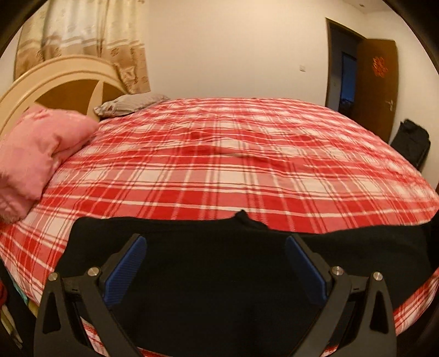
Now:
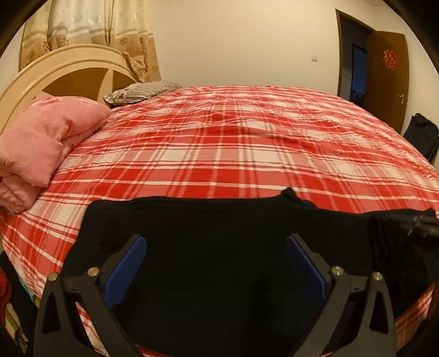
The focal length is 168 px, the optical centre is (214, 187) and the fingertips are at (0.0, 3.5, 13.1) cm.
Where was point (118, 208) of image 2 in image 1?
[99, 225]
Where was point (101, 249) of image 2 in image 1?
[86, 261]
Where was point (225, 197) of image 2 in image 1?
[186, 218]
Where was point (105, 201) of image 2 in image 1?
[88, 217]
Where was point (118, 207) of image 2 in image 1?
[100, 224]
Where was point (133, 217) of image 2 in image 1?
[109, 234]
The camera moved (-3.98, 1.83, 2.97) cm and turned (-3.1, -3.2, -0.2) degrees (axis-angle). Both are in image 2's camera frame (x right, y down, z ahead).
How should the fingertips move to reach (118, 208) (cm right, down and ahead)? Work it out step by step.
In image 1: (99, 225)
Lens distortion: too large to triangulate
Depth ~ 17.6 cm
Right of the camera ~ -11.5 cm
Down from the camera ~ 2.6 cm
Offset = (right, down, depth) - fingertips = (-11.5, 2.6, 17.6) - (0.0, 3.5, 13.1) = (-11.5, -0.9, 4.5) cm
Would closing now pinch that exact spot? no
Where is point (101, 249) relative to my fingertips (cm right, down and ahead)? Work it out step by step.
In image 1: (86, 261)
Lens distortion: too large to triangulate
Depth ~ 14.6 cm
Right of the camera ~ -12.4 cm
Down from the camera ~ 6.8 cm
Offset = (right, down, depth) - fingertips = (-12.4, 6.8, 14.6) - (0.0, 3.5, 13.1) = (-12.4, 3.3, 1.5) cm
Would closing now pinch that exact spot? no
